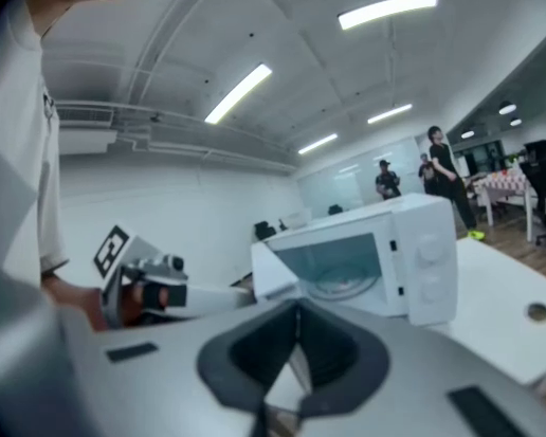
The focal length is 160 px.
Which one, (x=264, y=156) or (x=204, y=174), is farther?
(x=264, y=156)

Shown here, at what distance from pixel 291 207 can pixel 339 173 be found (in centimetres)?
203.9

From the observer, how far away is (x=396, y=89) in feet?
8.980

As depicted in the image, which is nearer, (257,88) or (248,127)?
(257,88)

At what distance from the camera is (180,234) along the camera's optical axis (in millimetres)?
2781

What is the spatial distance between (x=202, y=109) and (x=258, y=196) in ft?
8.354

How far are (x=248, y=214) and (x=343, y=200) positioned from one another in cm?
316.0

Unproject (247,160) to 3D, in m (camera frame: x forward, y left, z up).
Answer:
(4.104, 0.705, 1.534)

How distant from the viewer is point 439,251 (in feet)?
0.538

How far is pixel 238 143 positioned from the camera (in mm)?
4011

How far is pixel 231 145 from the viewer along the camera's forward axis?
3.799m

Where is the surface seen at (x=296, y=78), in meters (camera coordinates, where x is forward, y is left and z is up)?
(2.742, -0.407, 2.986)

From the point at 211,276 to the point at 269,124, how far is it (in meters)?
4.248

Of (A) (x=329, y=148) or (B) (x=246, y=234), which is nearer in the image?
(B) (x=246, y=234)

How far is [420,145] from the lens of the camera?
3.332 m

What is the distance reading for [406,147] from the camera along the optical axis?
3595 mm

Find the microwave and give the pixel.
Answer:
(379, 258)

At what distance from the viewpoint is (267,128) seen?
4.511 metres
